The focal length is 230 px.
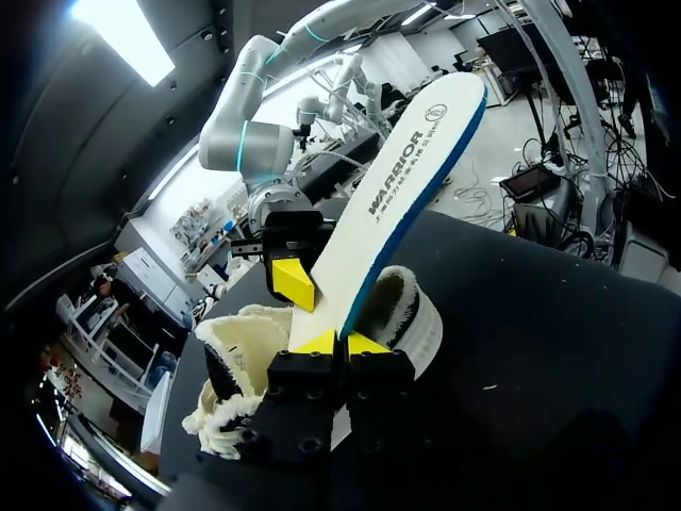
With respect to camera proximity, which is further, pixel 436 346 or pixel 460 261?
pixel 460 261

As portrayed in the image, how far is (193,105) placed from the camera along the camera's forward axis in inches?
115.22

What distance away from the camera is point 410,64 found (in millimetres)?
4076

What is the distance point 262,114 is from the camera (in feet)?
12.461

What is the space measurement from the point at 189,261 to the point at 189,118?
2920mm

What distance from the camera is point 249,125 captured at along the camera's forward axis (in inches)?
11.59

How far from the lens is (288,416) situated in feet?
0.184

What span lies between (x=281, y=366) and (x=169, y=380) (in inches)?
33.98

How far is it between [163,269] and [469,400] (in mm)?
4779

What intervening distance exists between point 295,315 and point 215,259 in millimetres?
4645

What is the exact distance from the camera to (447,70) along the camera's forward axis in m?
4.032

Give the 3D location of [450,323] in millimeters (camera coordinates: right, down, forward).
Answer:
(82, 55, 150)

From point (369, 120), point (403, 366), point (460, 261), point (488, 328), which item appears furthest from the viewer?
point (369, 120)

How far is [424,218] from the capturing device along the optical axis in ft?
0.898

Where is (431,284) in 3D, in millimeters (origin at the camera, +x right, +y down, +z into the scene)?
(80, 31, 191)

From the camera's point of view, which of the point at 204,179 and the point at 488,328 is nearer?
the point at 488,328

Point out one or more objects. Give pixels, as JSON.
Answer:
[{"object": "insole", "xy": [415, 171]}]

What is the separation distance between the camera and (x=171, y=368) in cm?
210.1
